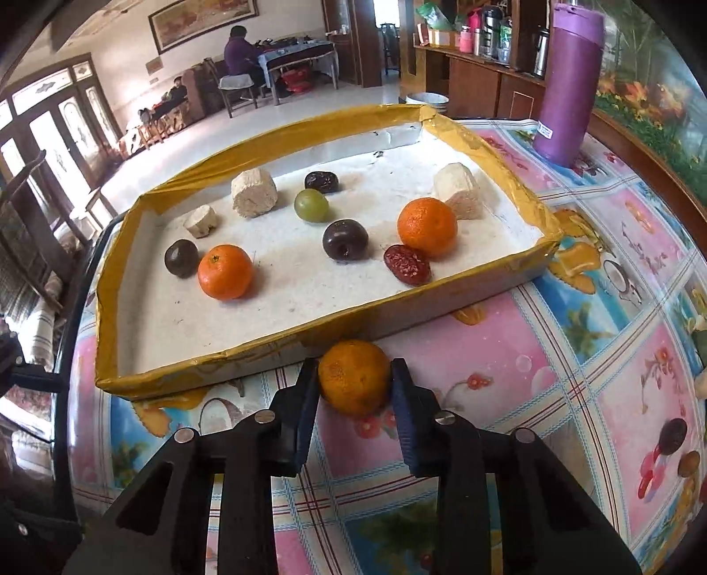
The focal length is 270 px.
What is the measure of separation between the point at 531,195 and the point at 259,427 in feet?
0.61

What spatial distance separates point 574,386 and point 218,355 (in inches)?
7.15

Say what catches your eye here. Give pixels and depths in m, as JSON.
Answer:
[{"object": "mandarin", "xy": [354, 383], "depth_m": 0.102}, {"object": "tray", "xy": [265, 350], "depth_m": 0.107}]

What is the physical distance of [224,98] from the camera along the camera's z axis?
101.67 inches

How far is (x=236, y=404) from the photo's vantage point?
12.6cm

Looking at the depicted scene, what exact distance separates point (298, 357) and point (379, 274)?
0.226ft

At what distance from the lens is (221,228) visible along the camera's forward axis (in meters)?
0.20

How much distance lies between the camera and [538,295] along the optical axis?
14.1 cm

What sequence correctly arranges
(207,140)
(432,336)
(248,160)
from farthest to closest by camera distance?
(207,140)
(248,160)
(432,336)

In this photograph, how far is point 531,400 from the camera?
109 millimetres

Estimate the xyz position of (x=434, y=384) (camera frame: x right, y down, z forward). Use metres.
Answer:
(0.040, 0.043, 0.123)

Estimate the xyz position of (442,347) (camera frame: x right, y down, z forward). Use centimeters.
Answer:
(4.7, 2.7, 13.3)

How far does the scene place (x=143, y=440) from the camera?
0.368ft

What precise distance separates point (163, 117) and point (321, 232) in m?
4.57

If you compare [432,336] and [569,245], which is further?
[569,245]

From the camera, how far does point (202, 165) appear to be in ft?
0.65

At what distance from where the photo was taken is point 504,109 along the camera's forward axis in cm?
91.9

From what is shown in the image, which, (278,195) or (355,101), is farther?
(355,101)
